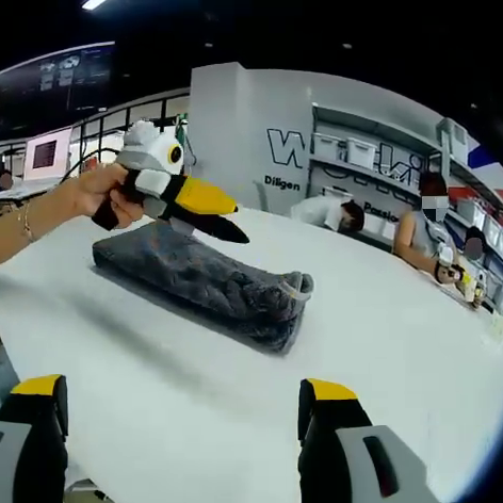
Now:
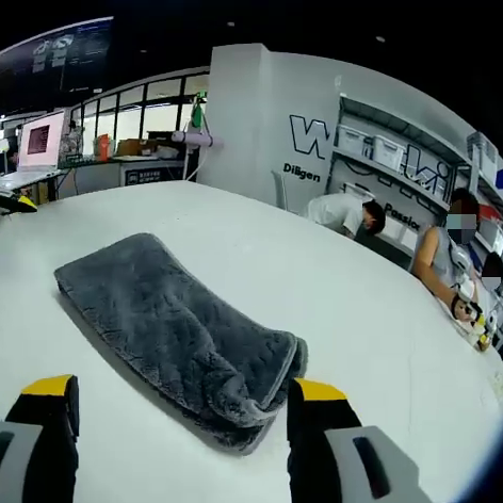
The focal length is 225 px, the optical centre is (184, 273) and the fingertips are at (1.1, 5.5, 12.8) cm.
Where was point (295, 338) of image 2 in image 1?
[301, 273]
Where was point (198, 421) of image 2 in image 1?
[242, 327]
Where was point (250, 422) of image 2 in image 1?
[286, 315]
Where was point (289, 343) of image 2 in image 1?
[296, 276]
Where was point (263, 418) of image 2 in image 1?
[296, 311]
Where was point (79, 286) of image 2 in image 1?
[118, 251]
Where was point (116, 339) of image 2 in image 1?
[161, 281]
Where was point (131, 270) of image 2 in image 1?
[160, 242]
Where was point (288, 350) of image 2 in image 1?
[296, 279]
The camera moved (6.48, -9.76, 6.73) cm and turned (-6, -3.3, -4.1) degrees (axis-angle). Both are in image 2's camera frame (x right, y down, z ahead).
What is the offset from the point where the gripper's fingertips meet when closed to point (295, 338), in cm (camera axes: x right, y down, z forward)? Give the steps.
Same point in image 1: (301, 273)
Lens distortion: too large to triangulate
Estimated depth ≈ 23.2 cm
Right of the camera ≈ 13.0 cm
Down from the camera ≈ 7.7 cm
From the fingertips = (right, down, depth) - fingertips = (13.0, 7.7, 23.2) - (1.1, 5.5, 12.8) = (11.9, 2.2, 10.4) cm
Between the fingers? no
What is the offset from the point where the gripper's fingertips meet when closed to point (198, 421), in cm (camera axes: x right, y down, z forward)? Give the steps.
Same point in image 1: (242, 327)
Lens distortion: too large to triangulate
Estimated depth ≈ 17.5 cm
Right of the camera ≈ 1.3 cm
Down from the camera ≈ 13.7 cm
From the fingertips = (right, down, depth) - fingertips = (1.3, 13.7, 17.5) - (1.1, 5.5, 12.8) = (0.2, 8.2, 4.7) cm
Between the fingers? no
